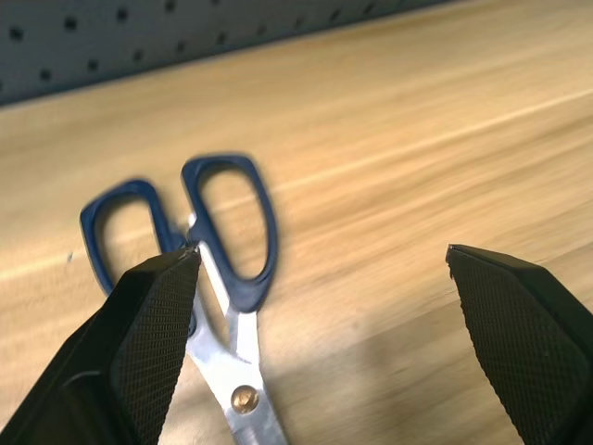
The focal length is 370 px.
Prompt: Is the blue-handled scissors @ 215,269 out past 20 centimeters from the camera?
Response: No.

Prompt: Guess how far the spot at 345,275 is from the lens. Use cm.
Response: 16.9 centimeters.

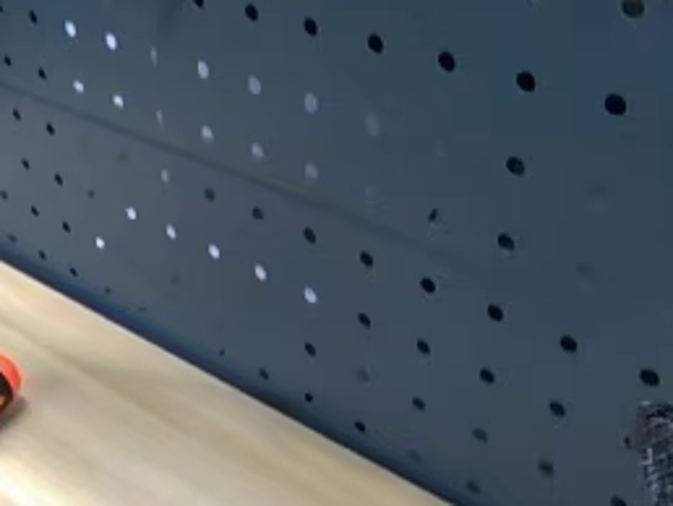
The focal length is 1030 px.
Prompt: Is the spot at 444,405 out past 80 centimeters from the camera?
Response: No.

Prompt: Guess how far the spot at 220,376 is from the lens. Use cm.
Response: 46.8 centimeters.

